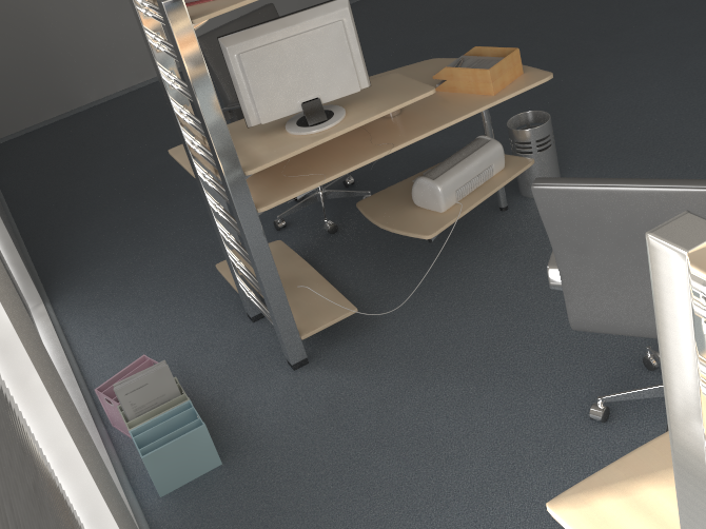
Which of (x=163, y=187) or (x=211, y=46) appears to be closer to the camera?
(x=211, y=46)

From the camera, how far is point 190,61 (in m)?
3.16

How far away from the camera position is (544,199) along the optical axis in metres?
2.48

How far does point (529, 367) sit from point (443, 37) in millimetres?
3970

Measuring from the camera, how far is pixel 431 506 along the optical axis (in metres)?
3.03

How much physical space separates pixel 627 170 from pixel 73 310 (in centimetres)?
284

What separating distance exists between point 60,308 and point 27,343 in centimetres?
286

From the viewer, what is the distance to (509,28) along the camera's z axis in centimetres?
666

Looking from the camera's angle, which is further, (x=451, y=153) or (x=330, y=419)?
(x=451, y=153)

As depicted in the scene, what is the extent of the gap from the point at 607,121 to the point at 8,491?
4323mm

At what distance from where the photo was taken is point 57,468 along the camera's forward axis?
78.5 inches

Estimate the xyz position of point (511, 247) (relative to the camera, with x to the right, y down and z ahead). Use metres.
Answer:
(0.71, -0.08, 4.20)

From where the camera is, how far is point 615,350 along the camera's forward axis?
3.43 metres

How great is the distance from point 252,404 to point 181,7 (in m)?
1.55

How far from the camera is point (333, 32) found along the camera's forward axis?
3.52m

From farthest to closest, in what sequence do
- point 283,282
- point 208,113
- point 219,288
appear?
point 219,288
point 283,282
point 208,113

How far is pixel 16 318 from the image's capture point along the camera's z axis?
80.6 inches

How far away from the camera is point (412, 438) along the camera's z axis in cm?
331

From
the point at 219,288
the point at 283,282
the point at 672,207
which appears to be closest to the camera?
the point at 672,207

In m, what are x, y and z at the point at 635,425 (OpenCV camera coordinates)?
(0.93, 0.53, 3.10)

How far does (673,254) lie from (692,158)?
11.7ft

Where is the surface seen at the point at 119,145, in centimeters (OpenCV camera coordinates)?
(-166, -85, 663)
